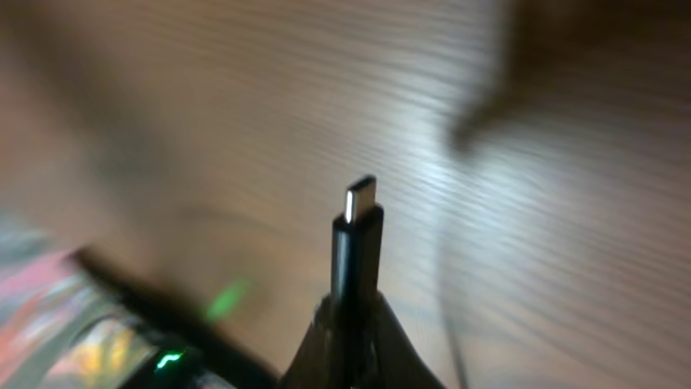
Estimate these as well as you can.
What's the range from the camera to point 607,148, in centimetres?
8.9
Which is the closer of the two, point 286,350 or point 199,165?
point 199,165
Distance of point 528,358 from the lens, in centimetres?
14.6
the depth at point 257,200, in centimetres?
17.7
